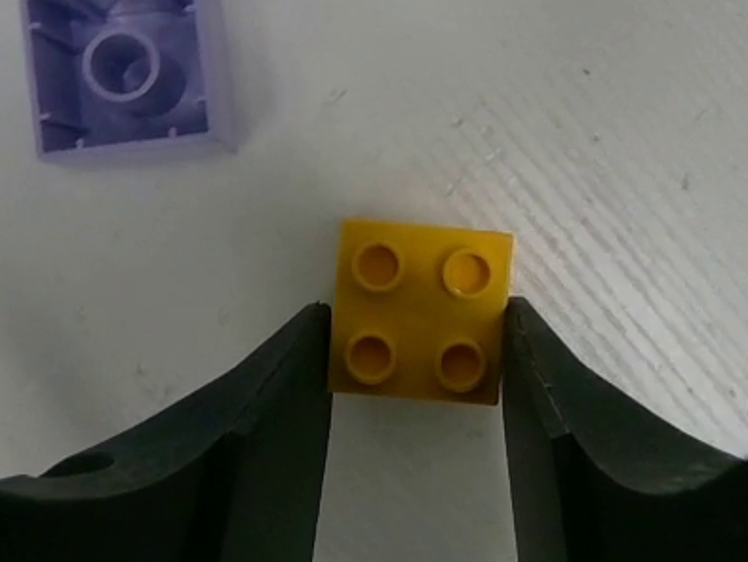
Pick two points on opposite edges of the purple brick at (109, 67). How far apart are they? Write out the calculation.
Actual size ≈ 3.3 cm
Edges: (30, 76), (224, 55)
Apparent size = √((224 - 30)² + (76 - 55)²) = 195 px
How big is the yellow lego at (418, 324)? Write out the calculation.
Actual size ≈ 3.1 cm
Edges: (412, 396), (427, 227)
Apparent size = √((427 - 412)² + (396 - 227)²) = 170 px
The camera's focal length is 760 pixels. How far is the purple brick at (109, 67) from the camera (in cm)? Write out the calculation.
Depth = focal length × actual size / apparent size = 760 × 3.3 / 195 = 12.9 cm
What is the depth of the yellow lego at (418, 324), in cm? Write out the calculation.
Depth = focal length × actual size / apparent size = 760 × 3.1 / 170 = 13.9 cm
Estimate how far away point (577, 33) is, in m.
0.159
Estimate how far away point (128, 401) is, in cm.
15.0
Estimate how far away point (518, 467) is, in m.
0.108
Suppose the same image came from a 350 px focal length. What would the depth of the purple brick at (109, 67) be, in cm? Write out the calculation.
Depth = focal length × actual size / apparent size = 350 × 3.3 / 195 = 5.9 cm
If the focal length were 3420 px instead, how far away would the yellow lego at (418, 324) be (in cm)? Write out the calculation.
Depth = focal length × actual size / apparent size = 3420 × 3.1 / 170 = 62.4 cm
